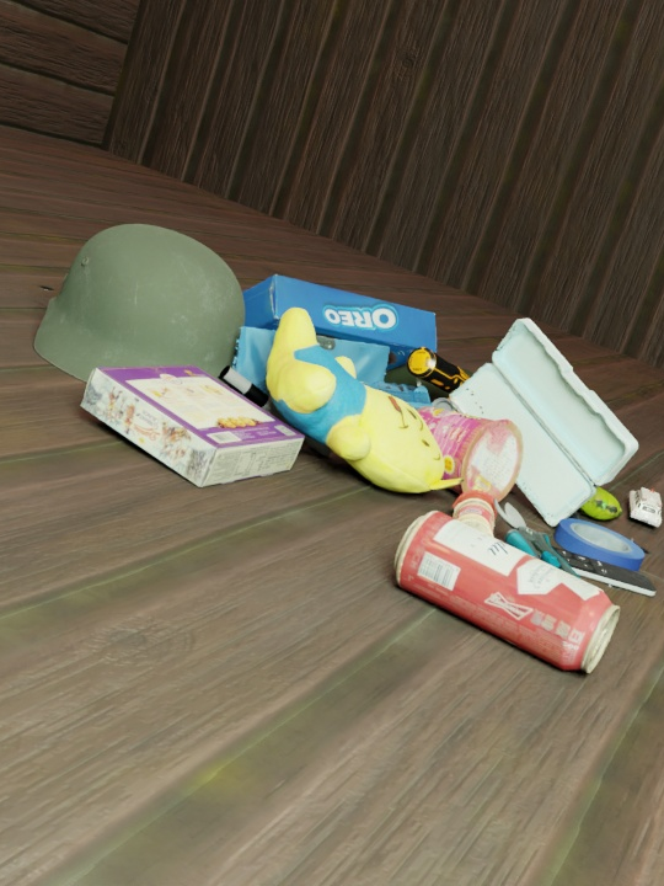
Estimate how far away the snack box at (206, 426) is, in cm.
102.7
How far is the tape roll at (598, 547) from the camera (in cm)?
116.9
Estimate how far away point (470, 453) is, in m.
1.16
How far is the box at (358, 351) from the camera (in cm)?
124.6
